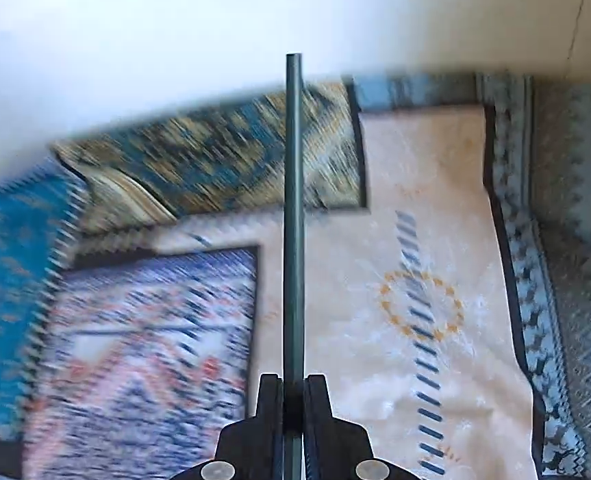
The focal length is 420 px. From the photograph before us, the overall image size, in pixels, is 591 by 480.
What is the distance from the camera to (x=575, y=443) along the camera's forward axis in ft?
0.570

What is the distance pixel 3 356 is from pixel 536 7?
1.525 ft

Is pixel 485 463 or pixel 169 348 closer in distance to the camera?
pixel 485 463

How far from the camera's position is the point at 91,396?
0.819 ft

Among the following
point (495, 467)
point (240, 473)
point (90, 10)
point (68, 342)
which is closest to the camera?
point (240, 473)

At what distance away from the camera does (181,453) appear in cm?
22.1

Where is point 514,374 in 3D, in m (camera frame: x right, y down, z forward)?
(0.124, 0.072, 0.206)

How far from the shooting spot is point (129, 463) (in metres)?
0.221

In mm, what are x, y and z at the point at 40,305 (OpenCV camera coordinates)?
(-210, 49, 301)

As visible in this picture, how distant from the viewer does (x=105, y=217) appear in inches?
13.38

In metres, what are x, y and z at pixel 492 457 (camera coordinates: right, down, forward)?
(0.108, 0.115, 0.188)

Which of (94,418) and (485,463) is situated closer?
(485,463)

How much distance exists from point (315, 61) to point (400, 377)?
204 mm

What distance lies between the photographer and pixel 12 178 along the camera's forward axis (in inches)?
12.99

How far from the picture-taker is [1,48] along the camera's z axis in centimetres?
23.9

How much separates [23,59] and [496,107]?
343 millimetres

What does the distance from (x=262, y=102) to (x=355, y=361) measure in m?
0.180

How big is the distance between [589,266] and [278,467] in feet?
0.870

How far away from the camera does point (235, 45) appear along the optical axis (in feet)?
0.834

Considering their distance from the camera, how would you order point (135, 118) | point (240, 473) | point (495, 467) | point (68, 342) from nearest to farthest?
point (240, 473)
point (495, 467)
point (68, 342)
point (135, 118)

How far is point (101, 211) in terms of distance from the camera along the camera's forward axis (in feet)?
1.128

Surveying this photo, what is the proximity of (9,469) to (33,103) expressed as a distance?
28.9 cm
